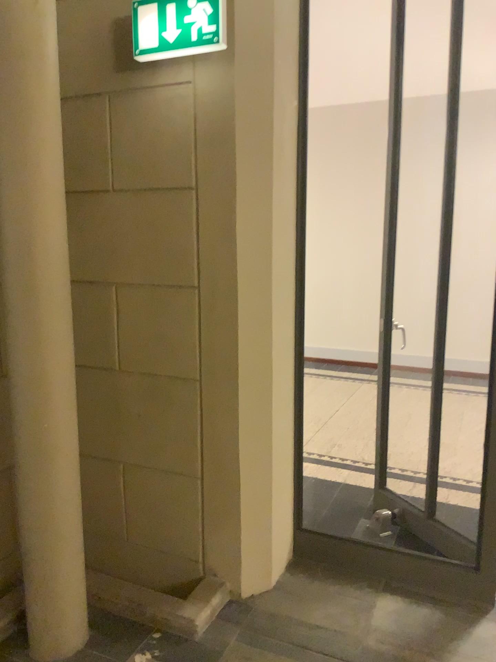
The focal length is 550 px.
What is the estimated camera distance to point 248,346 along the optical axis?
220cm

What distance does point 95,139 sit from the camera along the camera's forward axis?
2.32 m

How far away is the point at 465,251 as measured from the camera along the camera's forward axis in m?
2.85

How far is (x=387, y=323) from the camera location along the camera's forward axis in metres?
3.00

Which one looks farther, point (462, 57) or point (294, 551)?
point (462, 57)

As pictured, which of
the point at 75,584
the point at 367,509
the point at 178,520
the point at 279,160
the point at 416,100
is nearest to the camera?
the point at 75,584

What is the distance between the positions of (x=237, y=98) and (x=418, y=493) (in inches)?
102

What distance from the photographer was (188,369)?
2.29 meters

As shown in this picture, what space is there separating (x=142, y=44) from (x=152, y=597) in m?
2.17

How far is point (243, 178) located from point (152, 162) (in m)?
0.40

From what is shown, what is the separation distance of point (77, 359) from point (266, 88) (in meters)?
1.42

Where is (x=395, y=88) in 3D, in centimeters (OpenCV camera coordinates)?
(74, -117, 273)

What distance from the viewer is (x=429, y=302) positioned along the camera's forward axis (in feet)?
11.0

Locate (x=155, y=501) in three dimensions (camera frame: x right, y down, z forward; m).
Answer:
(-0.41, 0.79, 2.44)

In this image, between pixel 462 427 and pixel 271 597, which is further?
pixel 462 427

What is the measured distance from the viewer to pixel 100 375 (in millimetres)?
2477

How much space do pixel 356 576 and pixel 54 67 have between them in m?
2.33

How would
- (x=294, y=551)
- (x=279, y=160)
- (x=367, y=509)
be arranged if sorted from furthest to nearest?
(x=367, y=509) → (x=294, y=551) → (x=279, y=160)

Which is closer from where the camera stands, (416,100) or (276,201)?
(276,201)

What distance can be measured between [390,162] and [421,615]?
2.04 meters

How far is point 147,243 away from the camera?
7.48 feet

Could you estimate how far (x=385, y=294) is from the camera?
2.92 meters

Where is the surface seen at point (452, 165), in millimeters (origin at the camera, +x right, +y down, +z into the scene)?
(782, -603, 2094)
